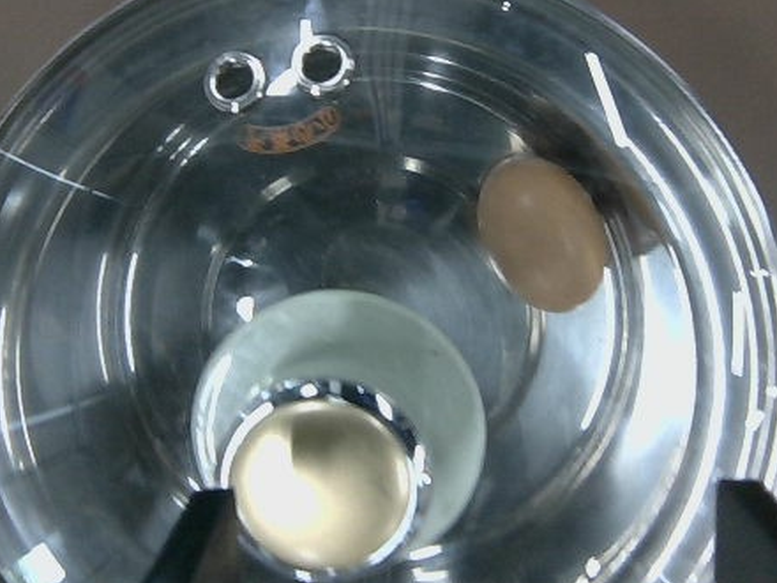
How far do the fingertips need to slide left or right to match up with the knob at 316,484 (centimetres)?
Maybe 3.2 centimetres left.
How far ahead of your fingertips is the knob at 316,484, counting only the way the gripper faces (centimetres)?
Roughly 1.1 centimetres.
